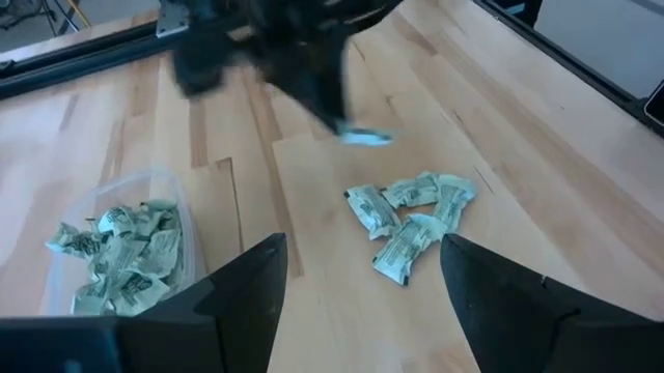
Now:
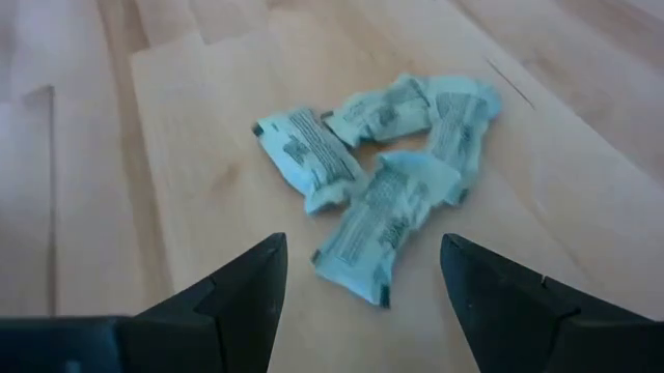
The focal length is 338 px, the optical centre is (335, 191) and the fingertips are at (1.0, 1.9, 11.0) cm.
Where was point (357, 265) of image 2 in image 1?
[393, 265]
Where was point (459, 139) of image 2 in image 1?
[449, 210]
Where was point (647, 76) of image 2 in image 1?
[560, 182]
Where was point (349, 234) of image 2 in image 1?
[391, 251]
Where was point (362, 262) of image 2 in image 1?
[396, 264]
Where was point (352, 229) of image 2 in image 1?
[392, 248]
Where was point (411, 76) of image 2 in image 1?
[429, 172]
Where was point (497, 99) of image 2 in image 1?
[473, 190]
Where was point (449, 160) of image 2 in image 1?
[443, 219]
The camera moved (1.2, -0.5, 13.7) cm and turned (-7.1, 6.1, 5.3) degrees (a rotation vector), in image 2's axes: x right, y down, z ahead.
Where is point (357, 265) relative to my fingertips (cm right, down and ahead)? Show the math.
Same point in image 1: (393, 265)
Lens distortion: small
With the camera's turn undone = (393, 265) rotated by (7.1, -6.1, -5.3) degrees = (360, 218)
Parallax in y = 218 − 265 = -47 px
Pixels from centre = 218 − 191 = 27 px
Depth = (focal length × move down − pixels from centre × move ahead) / parallax = (338 × (-0.5) − 27 × 13.7) / (-47) = (-169 − 369.9) / (-47) = -538.9 / (-47) = 11.5 cm
Right of the camera = (x − centre x) × depth / focal length = (357 − 335) × 11.5 / 338 = 0.7 cm
Down from the camera = (y − centre y) × depth / focal length = (265 − 191) × 11.5 / 338 = 2.5 cm
From the fingertips = (right, down, depth) − fingertips = (0.7, 2.5, 11.5) − (1.0, 1.9, 11.0) = (-0.3, 0.6, 0.5) cm
Is that point where the fingertips would close? yes
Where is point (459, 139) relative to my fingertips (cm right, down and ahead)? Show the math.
Same point in image 1: (449, 210)
Lens distortion: small
With the camera's turn undone = (449, 210) rotated by (7.1, -6.1, -5.3) degrees = (410, 159)
Parallax in x = 410 − 459 = -49 px
Pixels from centre = 410 − 335 = 75 px
Depth = (focal length × move right − pixels from centre × move ahead) / parallax = (338 × 1.2 − 75 × 13.7) / (-49) = (405.6 − 1027.5) / (-49) = -621.9 / (-49) = 12.7 cm
Right of the camera = (x − centre x) × depth / focal length = (459 − 335) × 12.7 / 338 = 4.7 cm
Down from the camera = (y − centre y) × depth / focal length = (139 − 191) × 12.7 / 338 = -2.0 cm
From the fingertips = (right, down, depth) − fingertips = (4.7, -2.0, 12.7) − (1.0, 1.9, 11.0) = (3.7, -3.9, 1.7) cm
Is that point where the fingertips would close? no
